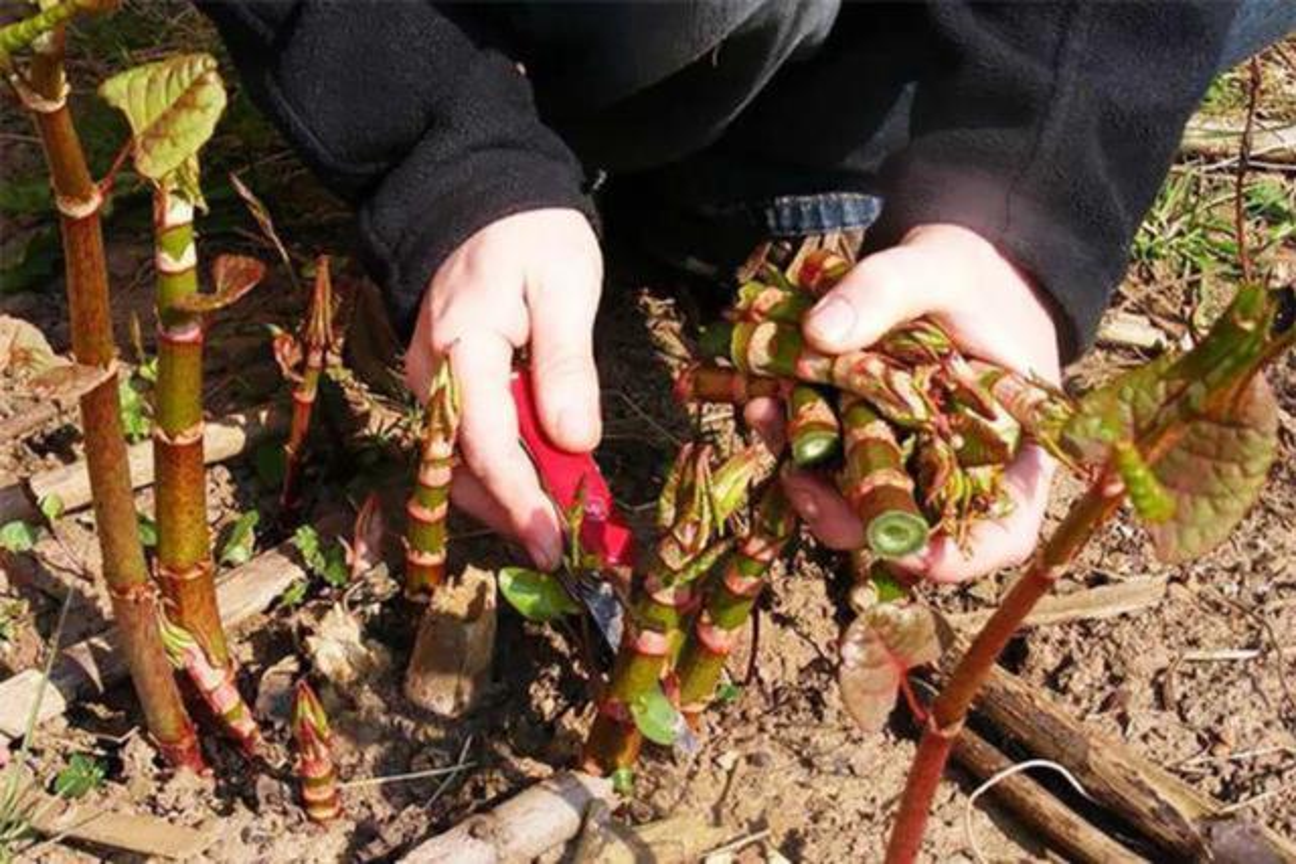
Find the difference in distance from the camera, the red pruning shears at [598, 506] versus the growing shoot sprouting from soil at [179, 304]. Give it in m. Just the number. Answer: 0.18
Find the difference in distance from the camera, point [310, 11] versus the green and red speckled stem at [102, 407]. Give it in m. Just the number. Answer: 0.29
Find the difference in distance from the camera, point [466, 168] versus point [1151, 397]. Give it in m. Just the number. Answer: 0.45
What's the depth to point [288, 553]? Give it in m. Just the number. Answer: 1.44
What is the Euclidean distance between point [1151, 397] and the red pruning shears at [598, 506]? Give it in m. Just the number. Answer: 0.40
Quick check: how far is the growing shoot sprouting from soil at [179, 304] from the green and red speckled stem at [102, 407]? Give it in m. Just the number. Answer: 0.06
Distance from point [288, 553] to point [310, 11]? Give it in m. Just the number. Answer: 0.28
